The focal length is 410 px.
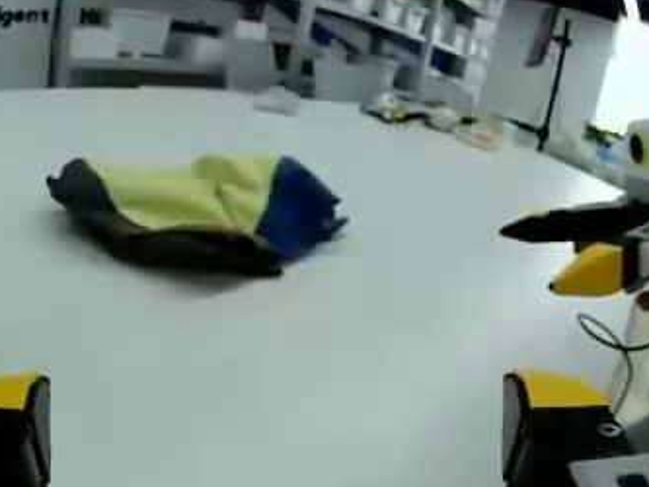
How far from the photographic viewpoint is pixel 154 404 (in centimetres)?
22.3

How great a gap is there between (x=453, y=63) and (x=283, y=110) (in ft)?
14.070

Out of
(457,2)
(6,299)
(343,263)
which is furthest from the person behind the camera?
(457,2)

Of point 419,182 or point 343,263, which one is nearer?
point 343,263

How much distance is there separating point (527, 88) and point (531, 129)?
3.506 meters

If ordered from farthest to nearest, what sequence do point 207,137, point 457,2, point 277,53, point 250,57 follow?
1. point 457,2
2. point 277,53
3. point 250,57
4. point 207,137

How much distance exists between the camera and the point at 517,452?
85mm

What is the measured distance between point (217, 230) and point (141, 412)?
0.186 meters

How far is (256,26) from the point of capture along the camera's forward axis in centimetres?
232.8

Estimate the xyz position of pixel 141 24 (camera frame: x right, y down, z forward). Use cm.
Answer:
(-103.5, -124.5, 195.9)

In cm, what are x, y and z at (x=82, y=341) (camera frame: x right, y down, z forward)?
(-16.2, 7.2, 24.4)

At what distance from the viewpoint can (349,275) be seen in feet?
1.378

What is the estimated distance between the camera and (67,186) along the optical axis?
0.335 metres

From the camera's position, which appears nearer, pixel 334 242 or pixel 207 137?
pixel 334 242

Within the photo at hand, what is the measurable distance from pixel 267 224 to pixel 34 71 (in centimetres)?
250.1

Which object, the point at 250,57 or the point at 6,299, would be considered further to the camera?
the point at 250,57

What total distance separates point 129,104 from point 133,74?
177.6cm

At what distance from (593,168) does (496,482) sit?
3088 mm

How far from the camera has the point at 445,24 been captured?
12.124ft

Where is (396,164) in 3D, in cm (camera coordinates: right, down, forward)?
(15.4, -16.4, 85.7)

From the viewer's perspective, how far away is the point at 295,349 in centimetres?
30.3

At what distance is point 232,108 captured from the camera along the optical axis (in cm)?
102.6

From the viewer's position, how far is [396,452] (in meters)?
0.238
